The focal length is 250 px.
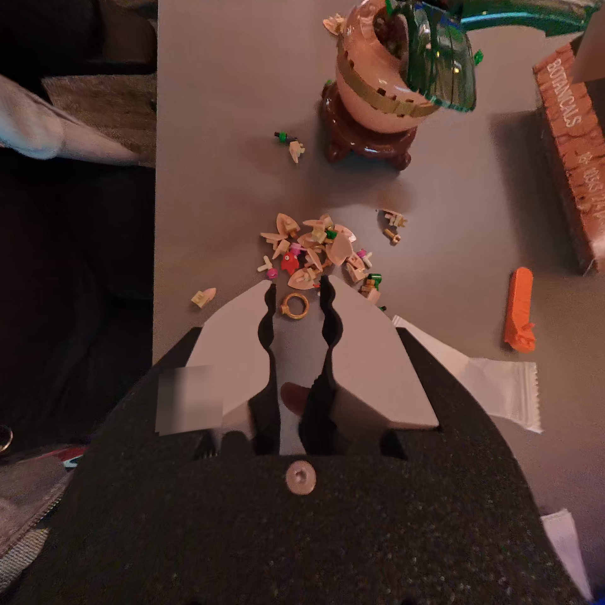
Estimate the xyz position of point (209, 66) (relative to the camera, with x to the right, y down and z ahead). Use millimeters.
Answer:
(-78, -198, 213)

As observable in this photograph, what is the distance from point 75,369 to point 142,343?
0.056 metres

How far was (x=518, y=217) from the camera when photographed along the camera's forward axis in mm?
235

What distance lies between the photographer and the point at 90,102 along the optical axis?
948mm

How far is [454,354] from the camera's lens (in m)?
0.164

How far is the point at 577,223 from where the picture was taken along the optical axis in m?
0.207

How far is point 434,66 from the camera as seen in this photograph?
10.5 centimetres

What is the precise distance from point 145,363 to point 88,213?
0.165 meters

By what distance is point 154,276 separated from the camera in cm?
16.8

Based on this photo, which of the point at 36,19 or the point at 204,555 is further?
the point at 36,19

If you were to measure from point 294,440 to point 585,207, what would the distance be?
10.92 inches

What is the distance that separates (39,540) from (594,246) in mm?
619

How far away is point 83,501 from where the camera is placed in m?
0.049

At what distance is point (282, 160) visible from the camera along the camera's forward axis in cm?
20.5

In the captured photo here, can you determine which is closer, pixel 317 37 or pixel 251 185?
pixel 251 185

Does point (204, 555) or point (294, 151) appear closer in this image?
point (204, 555)

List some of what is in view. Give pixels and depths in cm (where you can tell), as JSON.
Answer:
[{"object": "gold ring", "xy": [294, 306]}, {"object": "built flowerpot", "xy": [370, 108], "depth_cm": 16.4}]

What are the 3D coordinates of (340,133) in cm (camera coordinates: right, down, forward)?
(2.9, -12.8, 19.2)
